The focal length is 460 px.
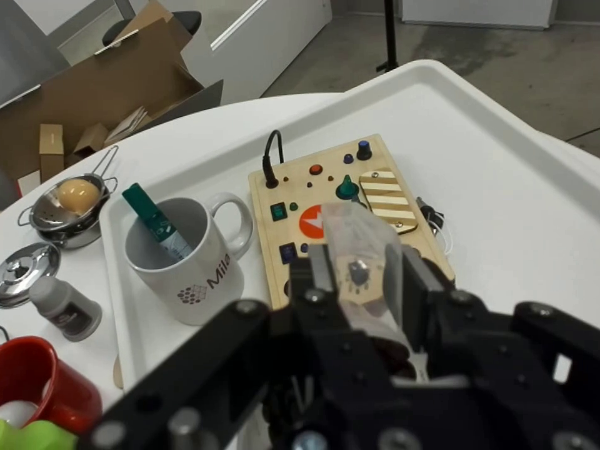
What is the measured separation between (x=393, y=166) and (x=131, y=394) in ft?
1.35

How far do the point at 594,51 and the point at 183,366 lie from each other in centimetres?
200.2

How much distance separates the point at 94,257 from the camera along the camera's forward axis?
54.1 cm

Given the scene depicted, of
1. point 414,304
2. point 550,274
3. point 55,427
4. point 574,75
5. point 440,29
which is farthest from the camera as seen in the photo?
point 440,29

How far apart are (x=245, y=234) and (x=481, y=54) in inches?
66.98

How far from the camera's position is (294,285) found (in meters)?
0.14

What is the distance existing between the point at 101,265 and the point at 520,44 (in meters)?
1.84

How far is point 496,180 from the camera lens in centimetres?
47.4

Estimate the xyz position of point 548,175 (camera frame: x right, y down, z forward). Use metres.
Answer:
(0.240, -0.048, 0.461)

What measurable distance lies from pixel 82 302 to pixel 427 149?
40.6 centimetres

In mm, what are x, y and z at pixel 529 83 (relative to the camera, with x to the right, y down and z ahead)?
(797, -493, 1650)

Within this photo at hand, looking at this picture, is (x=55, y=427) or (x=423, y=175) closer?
(x=55, y=427)

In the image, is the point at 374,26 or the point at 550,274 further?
the point at 374,26

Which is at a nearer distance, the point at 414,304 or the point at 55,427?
the point at 414,304

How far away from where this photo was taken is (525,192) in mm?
458

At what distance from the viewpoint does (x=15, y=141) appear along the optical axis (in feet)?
2.87

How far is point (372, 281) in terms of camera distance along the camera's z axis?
0.16 m

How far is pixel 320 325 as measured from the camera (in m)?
0.12

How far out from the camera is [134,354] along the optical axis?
0.42m

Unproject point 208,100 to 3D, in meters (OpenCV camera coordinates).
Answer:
(-0.185, -0.251, 0.917)

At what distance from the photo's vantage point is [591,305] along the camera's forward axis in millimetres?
373

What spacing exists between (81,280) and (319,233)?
0.29 m

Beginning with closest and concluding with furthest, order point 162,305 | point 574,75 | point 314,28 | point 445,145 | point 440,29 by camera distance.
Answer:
point 162,305, point 445,145, point 574,75, point 440,29, point 314,28
